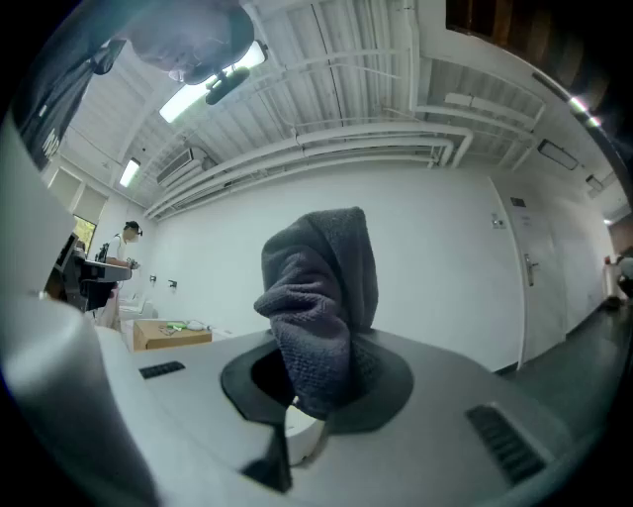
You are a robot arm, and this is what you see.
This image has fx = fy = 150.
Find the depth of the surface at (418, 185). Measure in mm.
~1262 millimeters
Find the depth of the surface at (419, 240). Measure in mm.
~1126 millimeters
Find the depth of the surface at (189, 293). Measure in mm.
~1588 millimeters
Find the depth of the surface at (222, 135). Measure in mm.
~1324 millimeters
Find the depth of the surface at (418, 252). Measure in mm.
~1102 millimeters
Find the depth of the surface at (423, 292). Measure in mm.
~1006 millimeters
